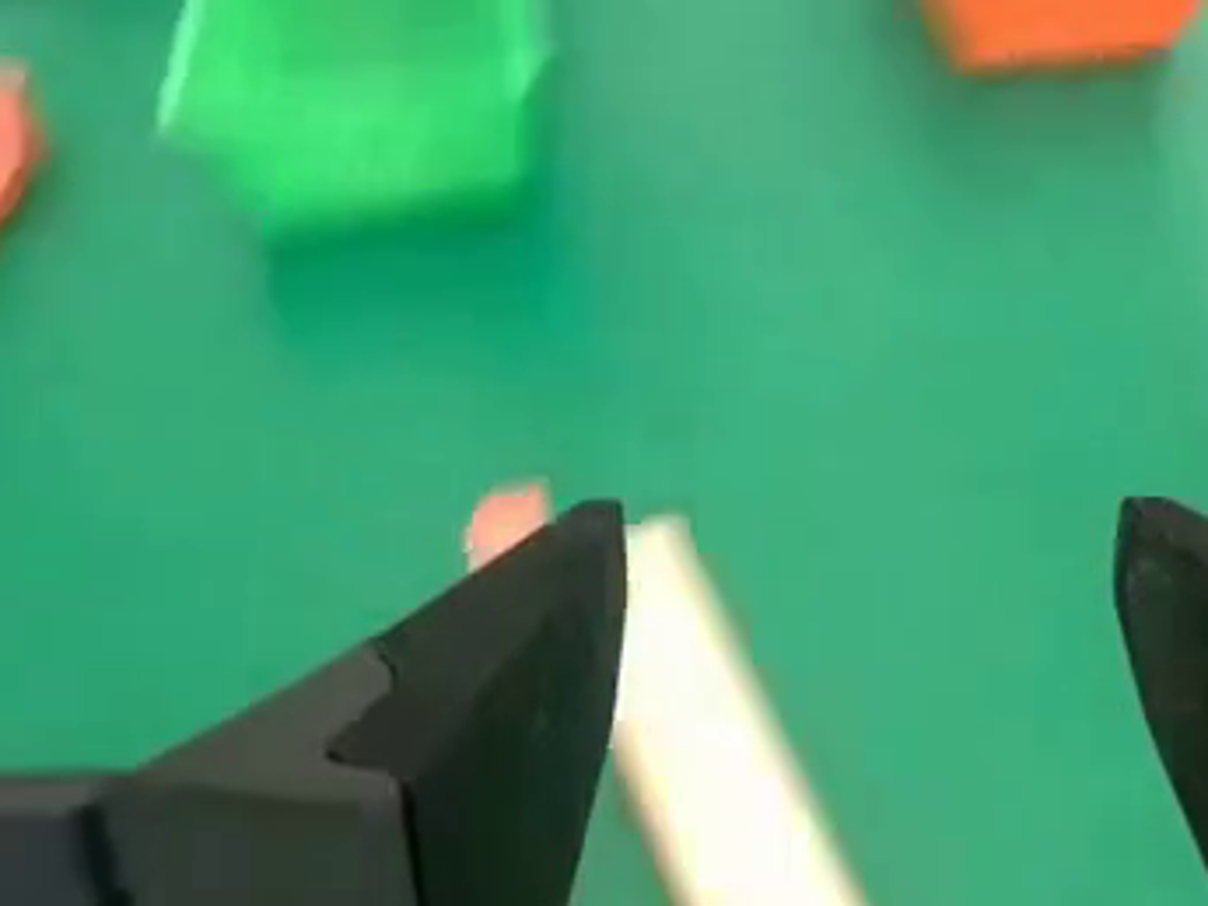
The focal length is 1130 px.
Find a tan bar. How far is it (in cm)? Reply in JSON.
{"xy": [726, 785], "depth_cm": 24.7}
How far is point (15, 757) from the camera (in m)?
0.256
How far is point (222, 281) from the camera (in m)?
0.362
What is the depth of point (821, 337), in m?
0.347
